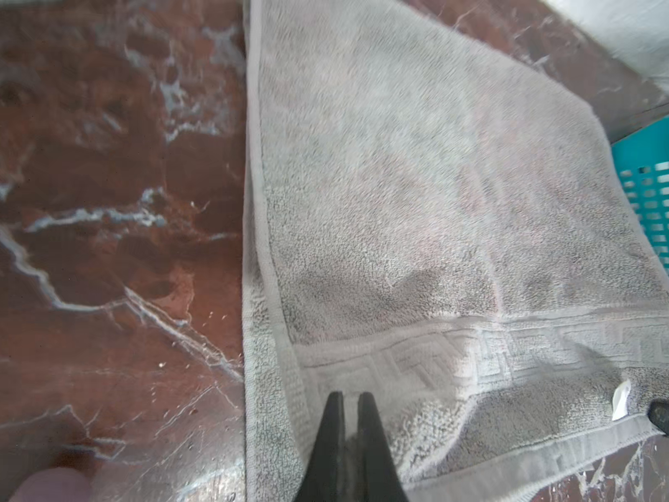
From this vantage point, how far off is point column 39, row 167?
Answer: In this image, the depth of point column 39, row 167 is roughly 14.9 centimeters.
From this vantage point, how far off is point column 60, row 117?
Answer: In this image, the depth of point column 60, row 117 is roughly 15.3 centimeters.
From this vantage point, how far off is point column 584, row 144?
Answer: In this image, the depth of point column 584, row 144 is roughly 27.7 centimeters.
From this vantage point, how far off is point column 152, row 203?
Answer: In this image, the depth of point column 152, row 203 is roughly 16.5 centimeters.
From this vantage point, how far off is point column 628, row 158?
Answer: In this image, the depth of point column 628, row 158 is roughly 25.6 centimeters.
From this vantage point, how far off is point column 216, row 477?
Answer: In this image, the depth of point column 216, row 477 is roughly 16.8 centimeters.
